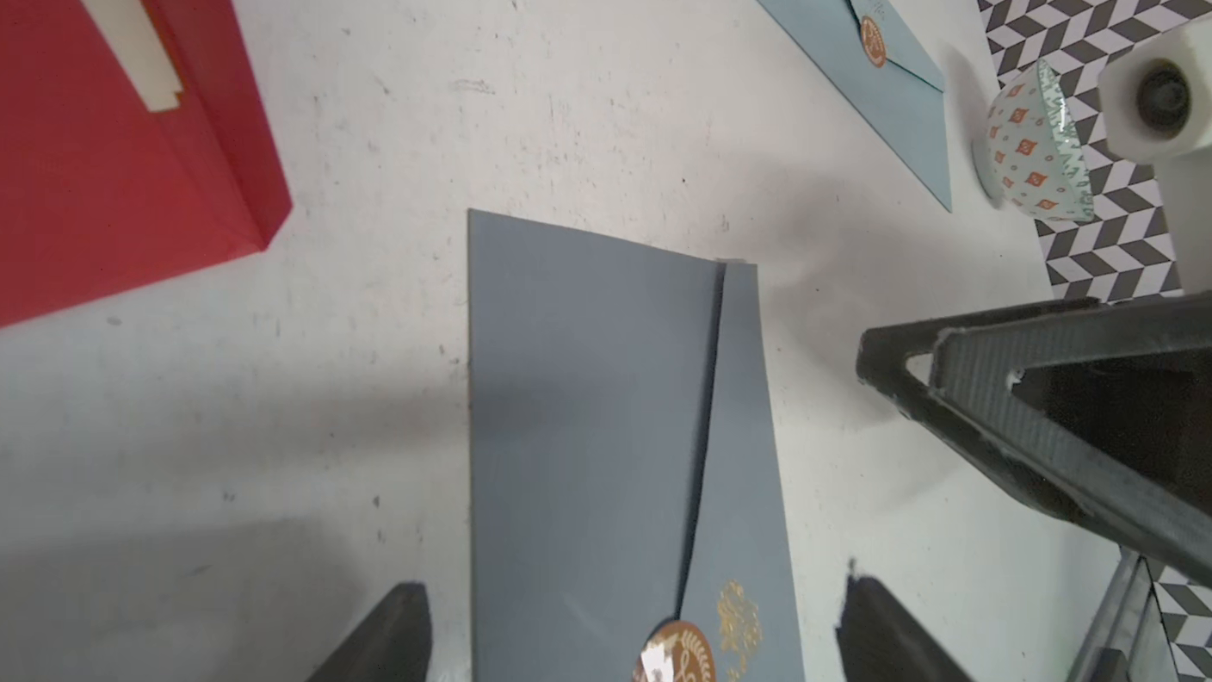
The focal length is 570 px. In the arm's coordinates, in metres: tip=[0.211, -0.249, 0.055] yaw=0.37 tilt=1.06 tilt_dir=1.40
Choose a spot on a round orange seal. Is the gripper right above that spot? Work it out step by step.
Round orange seal: at (674, 681)
Where the gripper would land: (479, 573)
Gap right in the image ≈ 0.060 m
Gap up in the image ≈ -0.026 m
Image right, in the arm's axes = (cos(yaw), sin(yaw)) = (cos(0.37), sin(0.37)) = (0.932, 0.362)
Image up, in the arm's axes = (-sin(yaw), cos(yaw)) = (-0.362, 0.932)
Move = gap right × image right + gap up × image up = 0.060 × (0.932, 0.362) + (-0.026) × (-0.362, 0.932) = (0.065, -0.003) m
Target = tip + move = (0.211, -0.249) + (0.065, -0.003) = (0.276, -0.252) m
Length of the move = √(0.065² + (-0.003)²) = 0.065 m
Lined up (within 0.02 m)? 0.065 ≥ 0.02, so no
